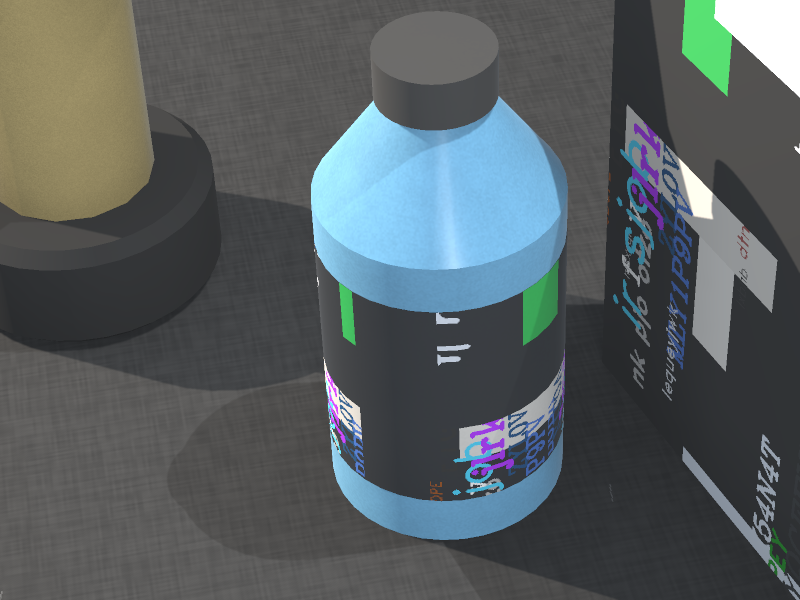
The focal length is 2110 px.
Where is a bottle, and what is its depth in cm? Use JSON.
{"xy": [442, 290], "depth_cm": 49.9}
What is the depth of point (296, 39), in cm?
73.5
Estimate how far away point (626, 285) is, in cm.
57.2
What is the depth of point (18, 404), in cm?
60.2
